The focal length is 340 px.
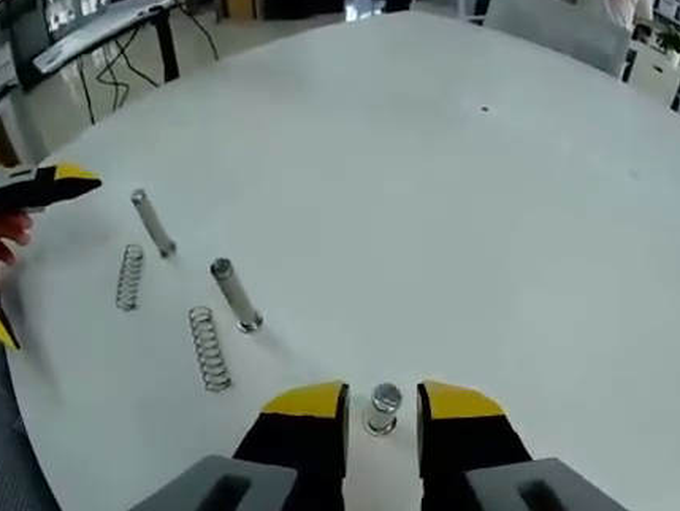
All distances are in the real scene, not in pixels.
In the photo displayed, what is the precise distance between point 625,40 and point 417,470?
109.7 cm

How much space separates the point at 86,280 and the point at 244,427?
0.633 ft

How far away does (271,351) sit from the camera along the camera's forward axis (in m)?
0.192

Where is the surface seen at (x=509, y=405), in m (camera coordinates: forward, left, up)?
(0.160, -0.094, -0.087)

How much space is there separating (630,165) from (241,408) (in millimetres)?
516

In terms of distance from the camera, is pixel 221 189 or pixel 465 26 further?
pixel 465 26

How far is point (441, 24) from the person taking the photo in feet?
2.466

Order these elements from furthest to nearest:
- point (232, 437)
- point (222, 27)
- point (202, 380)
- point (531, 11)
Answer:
point (222, 27) > point (531, 11) > point (202, 380) > point (232, 437)

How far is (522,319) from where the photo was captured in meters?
0.195

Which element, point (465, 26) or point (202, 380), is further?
point (465, 26)

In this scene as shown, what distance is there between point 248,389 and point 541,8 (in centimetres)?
113.3

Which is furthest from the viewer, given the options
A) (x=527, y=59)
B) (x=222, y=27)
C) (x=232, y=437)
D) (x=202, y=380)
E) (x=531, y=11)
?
(x=222, y=27)

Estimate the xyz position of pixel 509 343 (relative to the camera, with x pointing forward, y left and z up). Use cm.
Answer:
(18.5, -10.4, -5.6)

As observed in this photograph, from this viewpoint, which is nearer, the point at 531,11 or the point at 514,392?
the point at 514,392

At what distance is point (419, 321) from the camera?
20.1 centimetres

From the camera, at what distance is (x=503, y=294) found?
209 millimetres

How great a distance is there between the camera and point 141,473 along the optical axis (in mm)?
139

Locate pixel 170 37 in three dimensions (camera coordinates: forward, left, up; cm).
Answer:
(62.5, 43.8, 52.7)

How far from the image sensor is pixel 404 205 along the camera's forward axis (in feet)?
0.881

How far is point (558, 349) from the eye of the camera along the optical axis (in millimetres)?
178

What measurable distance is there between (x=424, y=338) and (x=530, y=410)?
79mm

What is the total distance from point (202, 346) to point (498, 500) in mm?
189

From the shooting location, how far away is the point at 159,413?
164 mm
